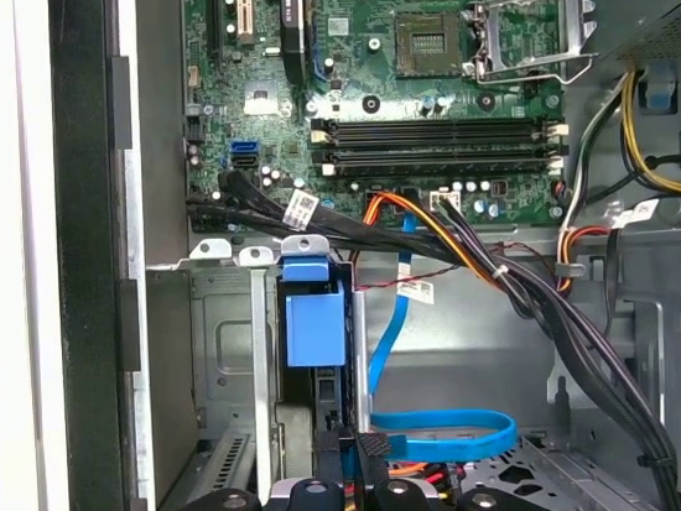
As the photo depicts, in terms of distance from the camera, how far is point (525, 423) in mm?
344

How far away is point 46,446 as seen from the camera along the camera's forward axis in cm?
32.9

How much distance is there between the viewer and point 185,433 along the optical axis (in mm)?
283

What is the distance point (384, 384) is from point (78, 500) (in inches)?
8.55

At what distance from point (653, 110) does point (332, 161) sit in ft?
0.73

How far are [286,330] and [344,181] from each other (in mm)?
160

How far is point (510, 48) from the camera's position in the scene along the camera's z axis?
0.33 meters

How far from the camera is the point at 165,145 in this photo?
0.26 meters

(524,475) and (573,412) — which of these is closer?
(524,475)

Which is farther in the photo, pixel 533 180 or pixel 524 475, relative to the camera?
pixel 533 180

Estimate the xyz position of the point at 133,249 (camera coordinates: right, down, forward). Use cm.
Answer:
(-7.1, -0.2, 16.5)

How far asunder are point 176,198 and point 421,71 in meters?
0.18

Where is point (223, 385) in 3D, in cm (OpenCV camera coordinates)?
(-8.0, 8.8, 32.9)

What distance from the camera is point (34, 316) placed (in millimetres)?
329

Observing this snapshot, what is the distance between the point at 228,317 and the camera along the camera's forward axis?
0.33 m

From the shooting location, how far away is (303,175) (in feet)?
1.05

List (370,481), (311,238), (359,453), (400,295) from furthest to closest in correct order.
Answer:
(400,295) > (311,238) > (359,453) > (370,481)

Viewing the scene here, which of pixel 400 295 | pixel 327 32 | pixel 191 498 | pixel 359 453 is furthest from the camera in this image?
pixel 327 32

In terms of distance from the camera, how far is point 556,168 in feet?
1.02

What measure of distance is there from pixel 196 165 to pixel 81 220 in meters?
0.16

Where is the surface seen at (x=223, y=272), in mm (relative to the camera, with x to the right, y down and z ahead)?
(-79, 12, 329)

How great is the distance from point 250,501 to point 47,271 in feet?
0.96

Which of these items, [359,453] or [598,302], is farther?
[598,302]
